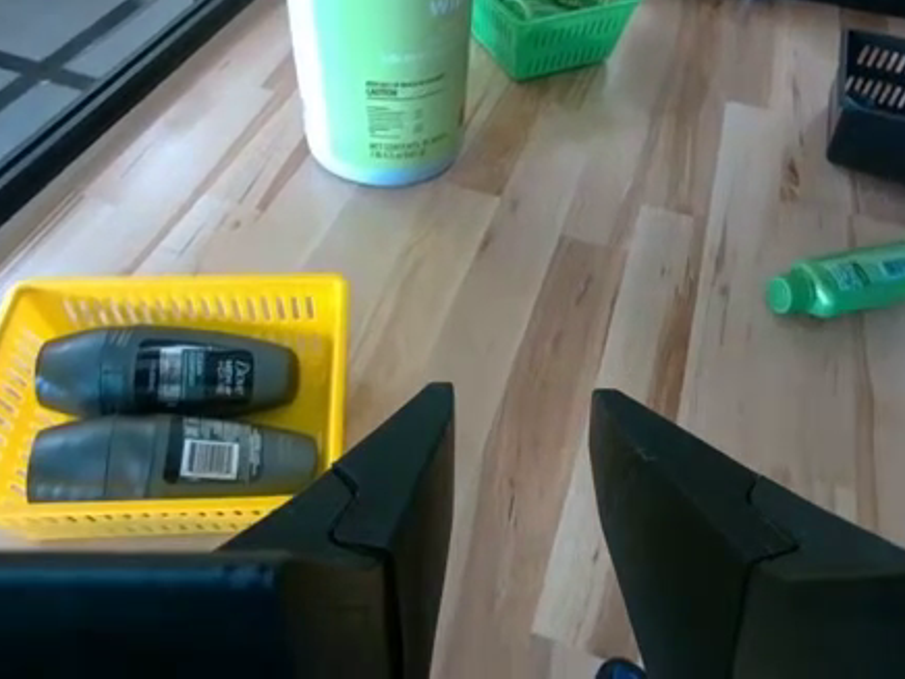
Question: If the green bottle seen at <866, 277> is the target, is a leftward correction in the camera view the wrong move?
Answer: yes

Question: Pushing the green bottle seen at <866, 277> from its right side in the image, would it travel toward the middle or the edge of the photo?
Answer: the middle

